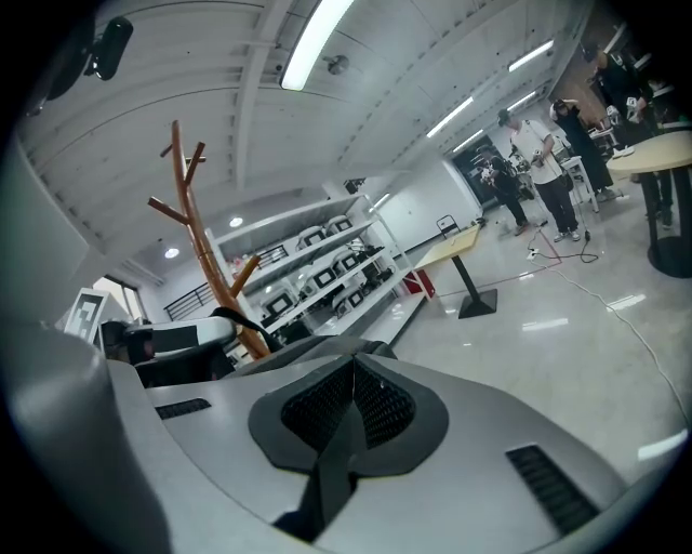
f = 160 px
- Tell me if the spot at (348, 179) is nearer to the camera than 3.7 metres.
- Yes.
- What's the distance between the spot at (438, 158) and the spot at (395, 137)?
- 1.89 metres.
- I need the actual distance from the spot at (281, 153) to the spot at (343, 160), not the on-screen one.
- 1.28 metres.
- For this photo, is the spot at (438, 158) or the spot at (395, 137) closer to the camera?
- The spot at (395, 137).
